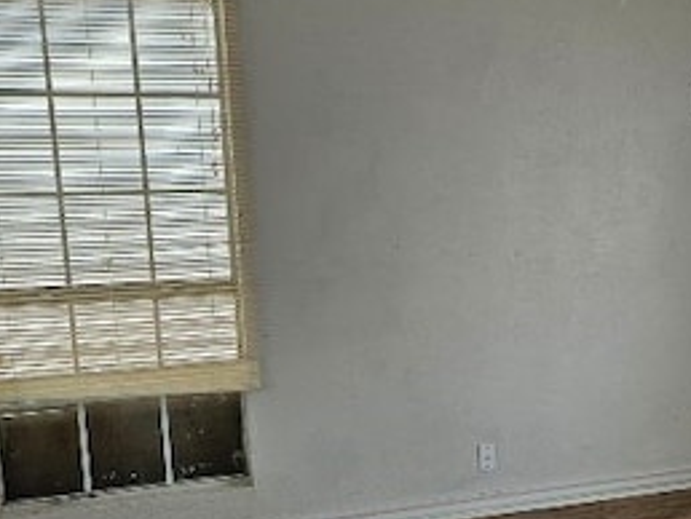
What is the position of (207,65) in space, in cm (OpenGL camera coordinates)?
(-48, 69, -408)

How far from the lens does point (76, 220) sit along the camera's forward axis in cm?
404

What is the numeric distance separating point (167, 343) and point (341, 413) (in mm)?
741

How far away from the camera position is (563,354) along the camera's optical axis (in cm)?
456

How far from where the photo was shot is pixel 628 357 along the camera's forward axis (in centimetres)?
463

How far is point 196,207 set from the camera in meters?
4.12

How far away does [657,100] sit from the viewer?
4.52 m

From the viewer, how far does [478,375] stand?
14.7ft

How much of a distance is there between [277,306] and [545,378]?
1207mm

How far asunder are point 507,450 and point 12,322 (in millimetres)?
2024

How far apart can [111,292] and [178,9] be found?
1043mm

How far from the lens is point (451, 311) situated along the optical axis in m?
4.43

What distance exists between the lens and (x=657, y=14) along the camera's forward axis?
4.48 metres

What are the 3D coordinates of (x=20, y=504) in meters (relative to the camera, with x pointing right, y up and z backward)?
(-1.21, -0.93, -4.22)

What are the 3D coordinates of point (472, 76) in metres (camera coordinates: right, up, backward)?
(0.52, 0.73, -4.33)

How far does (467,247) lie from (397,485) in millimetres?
1050

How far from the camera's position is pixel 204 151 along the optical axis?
4.10 meters

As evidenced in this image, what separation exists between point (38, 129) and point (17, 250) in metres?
0.43
